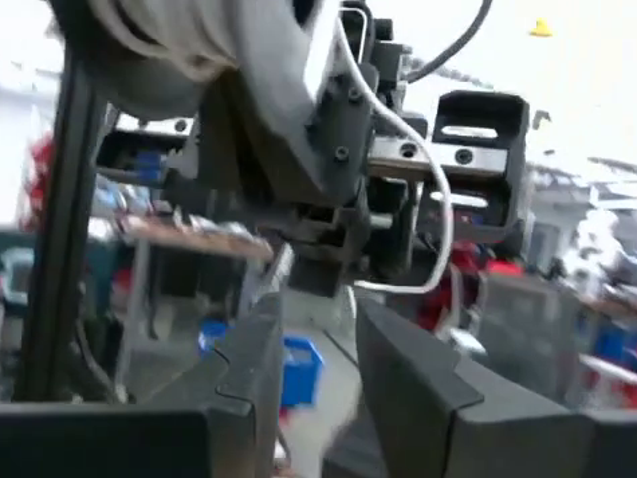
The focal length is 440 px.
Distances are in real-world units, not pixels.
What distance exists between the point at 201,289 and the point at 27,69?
3.087m

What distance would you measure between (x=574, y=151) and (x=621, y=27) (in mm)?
1084

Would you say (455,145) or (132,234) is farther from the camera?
(132,234)

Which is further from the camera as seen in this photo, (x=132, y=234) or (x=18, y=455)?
(x=132, y=234)

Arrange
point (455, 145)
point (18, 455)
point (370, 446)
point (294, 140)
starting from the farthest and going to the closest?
point (370, 446), point (455, 145), point (294, 140), point (18, 455)

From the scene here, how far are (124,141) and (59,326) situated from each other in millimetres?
274

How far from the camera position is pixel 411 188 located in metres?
0.183

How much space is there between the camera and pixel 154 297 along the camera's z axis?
3109 millimetres

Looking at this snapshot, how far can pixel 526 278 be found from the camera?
223.1 centimetres

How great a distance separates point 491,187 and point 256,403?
0.132 meters

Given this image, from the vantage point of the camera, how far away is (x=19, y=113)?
13.724 ft

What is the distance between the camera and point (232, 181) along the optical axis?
0.163m

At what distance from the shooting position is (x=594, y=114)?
4158 mm

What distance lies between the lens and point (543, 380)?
216.0 cm

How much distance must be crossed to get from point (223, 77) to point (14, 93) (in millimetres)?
5300

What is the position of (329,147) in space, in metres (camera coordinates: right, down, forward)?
(0.003, -0.033, 0.159)

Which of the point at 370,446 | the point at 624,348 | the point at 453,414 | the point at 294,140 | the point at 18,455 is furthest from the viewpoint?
the point at 624,348

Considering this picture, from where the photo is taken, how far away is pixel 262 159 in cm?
14.8

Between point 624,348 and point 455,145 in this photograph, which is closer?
point 455,145

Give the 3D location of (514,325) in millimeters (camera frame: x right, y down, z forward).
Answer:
(945, 420, 2192)

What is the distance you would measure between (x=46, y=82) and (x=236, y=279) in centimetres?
308.8

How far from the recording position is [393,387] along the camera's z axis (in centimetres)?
8.1

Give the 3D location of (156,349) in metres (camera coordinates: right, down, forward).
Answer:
(-0.862, 0.586, 2.228)
